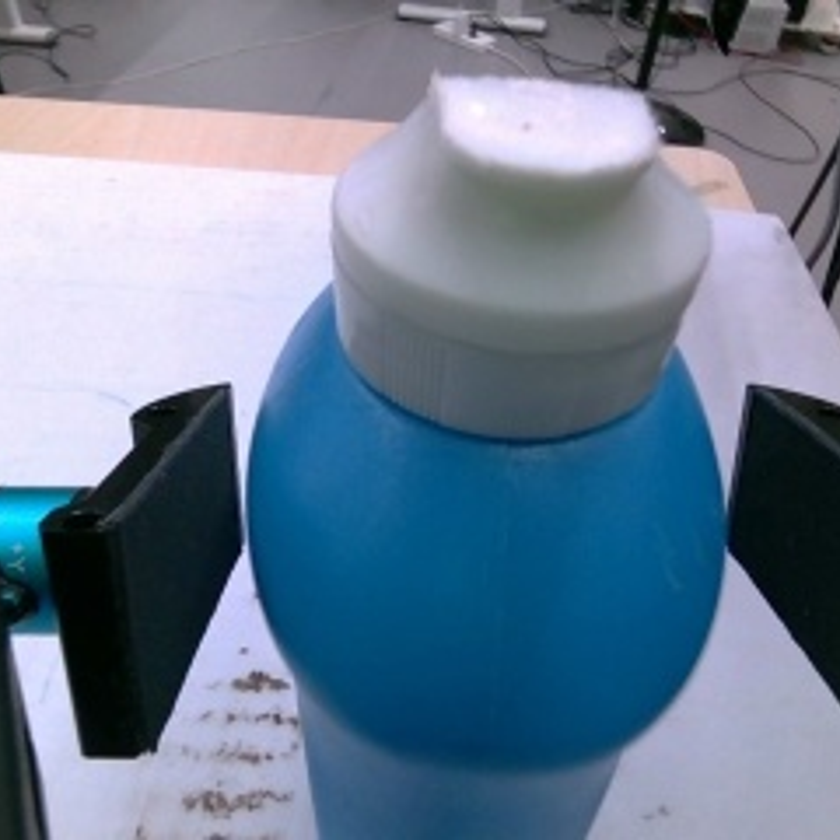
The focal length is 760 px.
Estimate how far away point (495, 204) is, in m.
0.053
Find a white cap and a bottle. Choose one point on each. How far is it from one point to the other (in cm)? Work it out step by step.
White cap: pixel (519, 225), depth: about 5.3 cm
Bottle: pixel (488, 498), depth: about 6.6 cm
Offset in the image plane: about 2.0 cm
Depth offset = 6.6 - 5.3 = 1.3 cm
Total distance = sqrt(offset in the image plane^2 + depth offset^2) = sqrt(2.0^2 + 1.3^2) = 2.4 cm
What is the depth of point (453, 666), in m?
0.067
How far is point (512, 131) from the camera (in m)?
0.052
